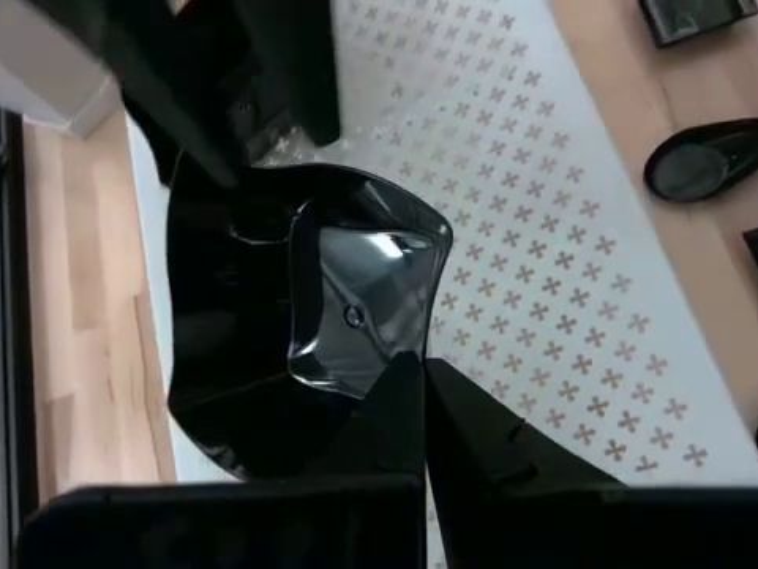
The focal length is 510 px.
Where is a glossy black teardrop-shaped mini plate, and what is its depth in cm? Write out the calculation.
Pixel: (712, 152)
Opposite edges: (731, 122), (743, 178)
Apparent span = √((743 − 731)² + (178 − 122)²) = 57 px
Real span ≈ 3.6 cm
Distance from the camera = focal length × real span / apparent span = 510 × 3.6 / 57 = 32.2 cm
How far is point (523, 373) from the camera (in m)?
0.195
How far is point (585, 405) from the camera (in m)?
0.186
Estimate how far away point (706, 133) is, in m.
0.322
